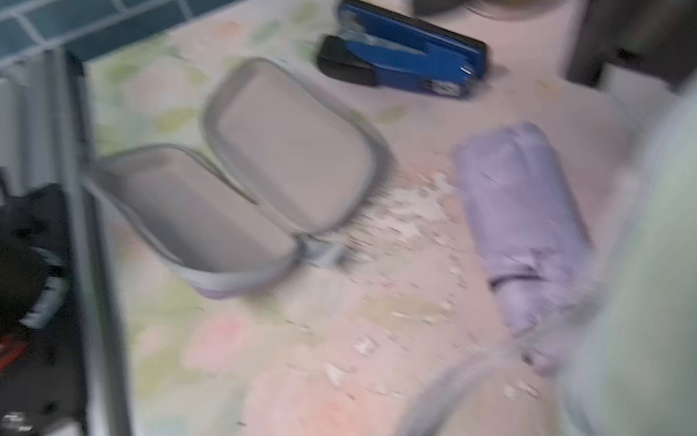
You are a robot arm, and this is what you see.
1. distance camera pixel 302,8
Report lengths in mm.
487 mm.
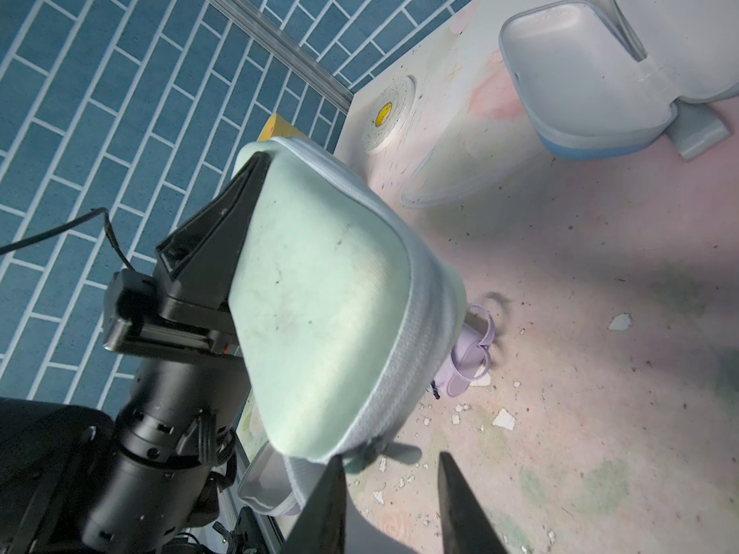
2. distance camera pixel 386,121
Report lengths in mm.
520 mm.
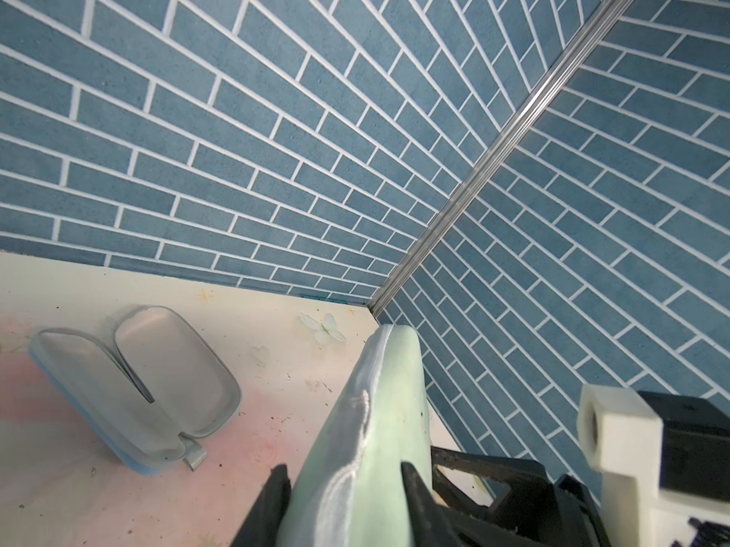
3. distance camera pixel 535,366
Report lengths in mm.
631 mm.
